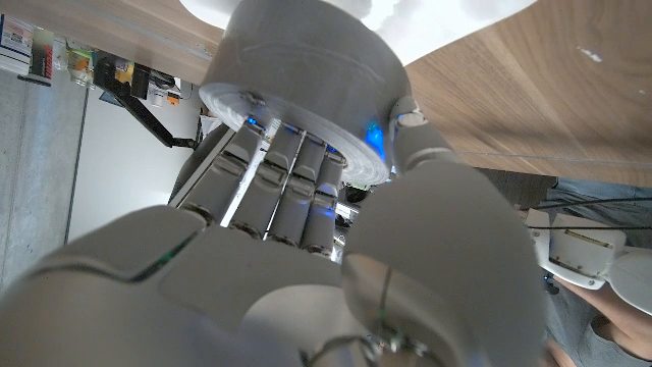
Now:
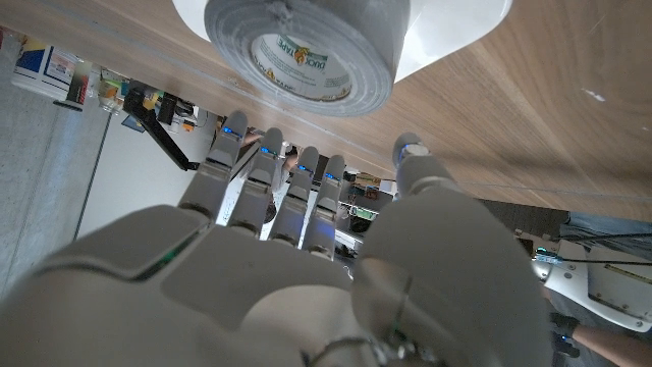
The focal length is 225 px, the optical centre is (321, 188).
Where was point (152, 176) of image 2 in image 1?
[140, 154]
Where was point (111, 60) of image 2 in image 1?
[65, 26]
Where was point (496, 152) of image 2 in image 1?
[486, 120]
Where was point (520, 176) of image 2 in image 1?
[510, 144]
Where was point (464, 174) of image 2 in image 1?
[454, 143]
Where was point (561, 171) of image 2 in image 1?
[552, 138]
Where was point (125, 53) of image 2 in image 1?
[77, 17]
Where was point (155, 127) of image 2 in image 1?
[132, 102]
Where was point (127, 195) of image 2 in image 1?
[117, 173]
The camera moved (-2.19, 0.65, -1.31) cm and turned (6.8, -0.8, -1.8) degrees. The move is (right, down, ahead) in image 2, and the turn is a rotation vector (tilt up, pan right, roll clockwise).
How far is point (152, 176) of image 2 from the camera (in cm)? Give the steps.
Match in image 1: (140, 154)
Lens distortion: small
With the camera's turn undone = (140, 154) rotated by (-6.8, 0.8, 1.8) degrees = (148, 176)
Shift in x = 148 - 152 = -4 px, too small to triangulate
Estimated depth: about 205.2 cm
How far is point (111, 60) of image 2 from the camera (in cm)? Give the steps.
Match in image 1: (65, 26)
Lens distortion: small, but non-square pixels can throw off triangulation
Estimated depth: about 46.1 cm
